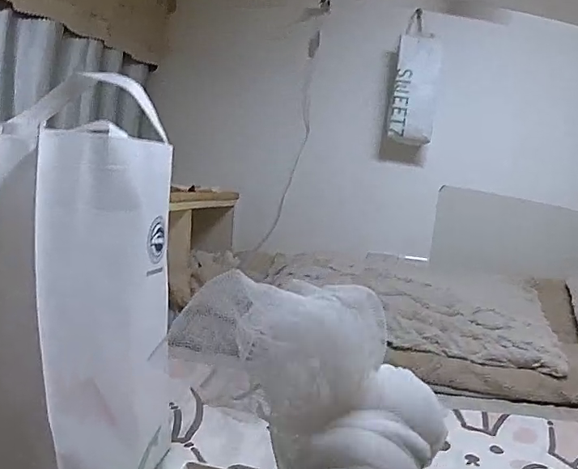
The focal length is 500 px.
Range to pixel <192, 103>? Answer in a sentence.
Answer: The distance from the camera to pixel <192, 103> is 57.4 inches.
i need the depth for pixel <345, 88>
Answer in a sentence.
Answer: The distance from the camera to pixel <345, 88> is 53.9 inches.
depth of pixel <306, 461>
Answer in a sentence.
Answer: In camera coordinates, pixel <306, 461> has a depth of 3.6 inches.
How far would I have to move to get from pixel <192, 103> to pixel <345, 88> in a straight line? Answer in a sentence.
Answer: The estimated distance from pixel <345, 88> to pixel <192, 103> is 17.7 inches.
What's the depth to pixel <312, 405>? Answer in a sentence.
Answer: Pixel <312, 405> sits 4.0 inches from the camera.
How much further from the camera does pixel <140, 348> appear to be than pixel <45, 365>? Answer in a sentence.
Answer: Compared with pixel <45, 365>, pixel <140, 348> is farther from the lens by 4.4 inches.
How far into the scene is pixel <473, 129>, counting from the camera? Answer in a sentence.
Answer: Pixel <473, 129> lies at roughly 51.5 inches from the camera.
